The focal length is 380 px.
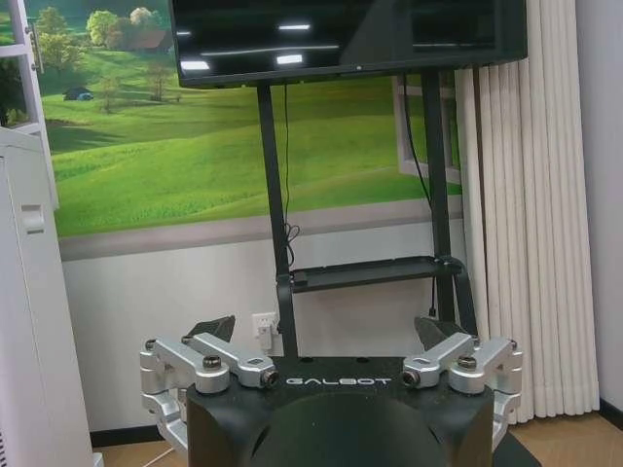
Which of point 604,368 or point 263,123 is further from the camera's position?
point 604,368

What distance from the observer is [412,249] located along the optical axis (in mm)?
1340

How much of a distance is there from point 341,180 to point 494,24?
24.40 inches

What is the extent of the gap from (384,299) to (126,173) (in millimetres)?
993

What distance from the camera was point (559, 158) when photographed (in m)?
1.17

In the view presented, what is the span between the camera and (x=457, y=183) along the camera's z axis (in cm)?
131.4

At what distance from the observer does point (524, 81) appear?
1.15m

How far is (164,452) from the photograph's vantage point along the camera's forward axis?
129.7 cm

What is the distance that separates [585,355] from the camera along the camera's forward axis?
1228 millimetres

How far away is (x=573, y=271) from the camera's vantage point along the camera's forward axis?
120.3cm

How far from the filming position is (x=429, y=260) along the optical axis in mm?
1231

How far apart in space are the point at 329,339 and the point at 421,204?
22.68 inches

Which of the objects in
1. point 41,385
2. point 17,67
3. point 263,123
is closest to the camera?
point 41,385

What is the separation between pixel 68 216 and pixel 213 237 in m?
0.50

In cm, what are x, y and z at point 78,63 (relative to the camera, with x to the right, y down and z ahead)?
(-75.0, -57.0, 124.3)

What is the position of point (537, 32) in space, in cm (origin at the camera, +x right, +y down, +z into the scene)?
(69.9, -61.7, 113.9)

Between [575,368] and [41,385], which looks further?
[575,368]

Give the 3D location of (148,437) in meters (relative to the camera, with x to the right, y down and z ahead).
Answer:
(-0.571, 0.728, 1.368)

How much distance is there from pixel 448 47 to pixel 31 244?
3.970 feet

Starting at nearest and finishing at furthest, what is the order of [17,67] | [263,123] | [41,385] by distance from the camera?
[41,385]
[263,123]
[17,67]

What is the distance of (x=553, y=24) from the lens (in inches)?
44.67

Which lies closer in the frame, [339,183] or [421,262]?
[421,262]

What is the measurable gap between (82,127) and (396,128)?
3.466ft
